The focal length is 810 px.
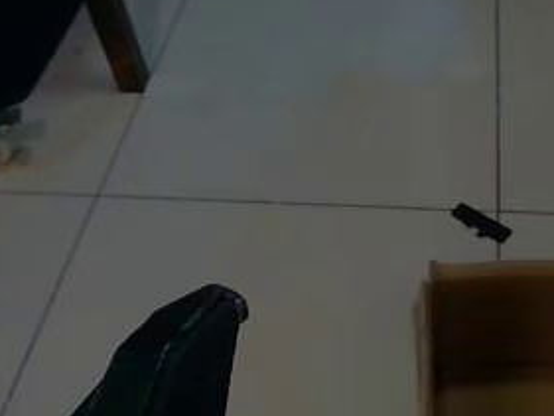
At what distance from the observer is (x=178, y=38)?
1302 millimetres

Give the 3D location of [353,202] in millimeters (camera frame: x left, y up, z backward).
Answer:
(-101, 6, -1043)

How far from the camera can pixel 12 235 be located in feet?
3.600

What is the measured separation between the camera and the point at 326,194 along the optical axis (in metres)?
1.059

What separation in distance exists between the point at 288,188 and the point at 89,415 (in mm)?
992

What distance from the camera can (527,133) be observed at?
106.7 cm

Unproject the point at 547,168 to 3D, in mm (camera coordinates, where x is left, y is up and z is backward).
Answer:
(-356, 50, -1024)

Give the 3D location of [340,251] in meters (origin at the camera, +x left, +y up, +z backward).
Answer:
(-0.080, -0.055, -1.000)

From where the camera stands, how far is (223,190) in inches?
42.87

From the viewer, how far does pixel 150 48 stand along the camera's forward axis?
1296 millimetres

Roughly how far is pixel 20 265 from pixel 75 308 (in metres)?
0.107

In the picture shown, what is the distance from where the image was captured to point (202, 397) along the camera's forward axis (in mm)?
95

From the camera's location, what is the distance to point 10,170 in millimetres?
1169

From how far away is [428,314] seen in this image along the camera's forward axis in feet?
2.342
